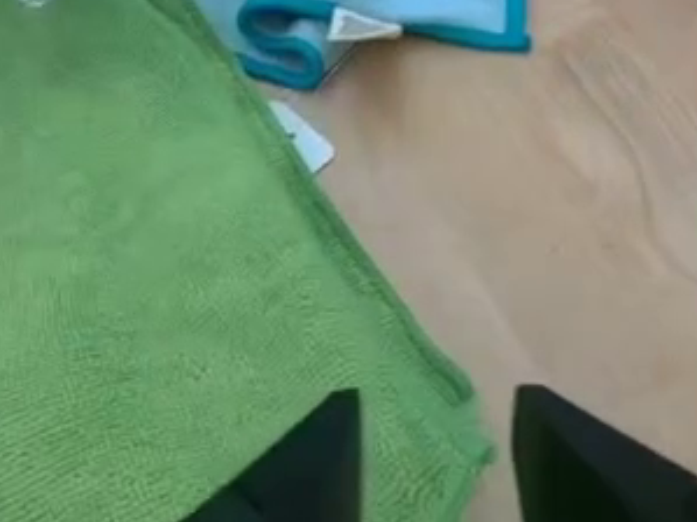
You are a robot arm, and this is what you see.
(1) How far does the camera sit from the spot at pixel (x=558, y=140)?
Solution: About 0.253 m from the camera.
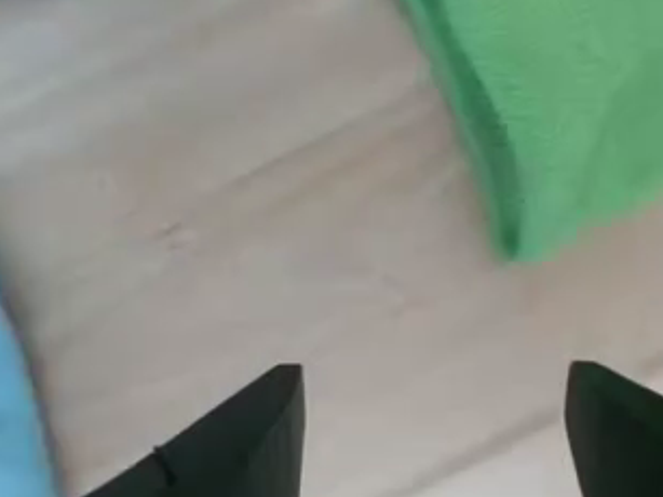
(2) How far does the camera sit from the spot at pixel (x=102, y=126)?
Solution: About 0.141 m from the camera.
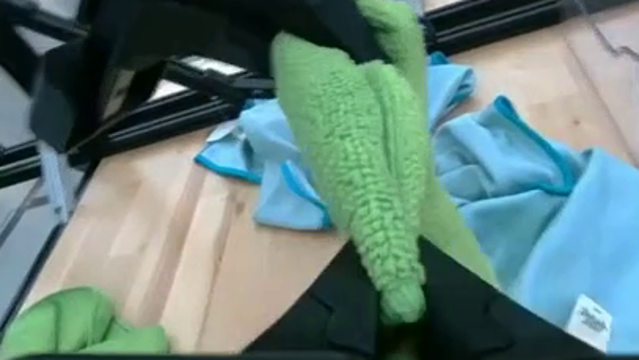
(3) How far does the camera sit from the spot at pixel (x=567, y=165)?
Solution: About 0.328 m from the camera.
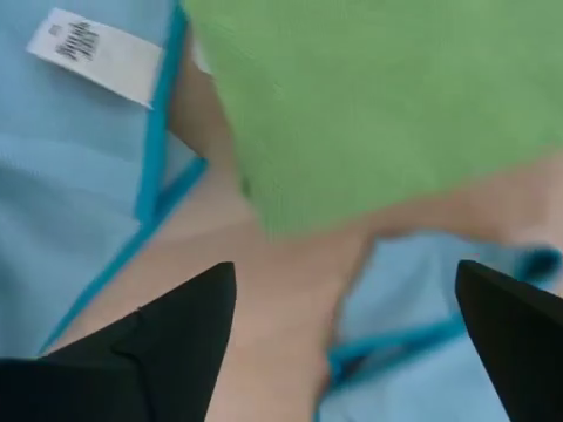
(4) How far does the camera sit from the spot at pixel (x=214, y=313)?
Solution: About 0.091 m from the camera.
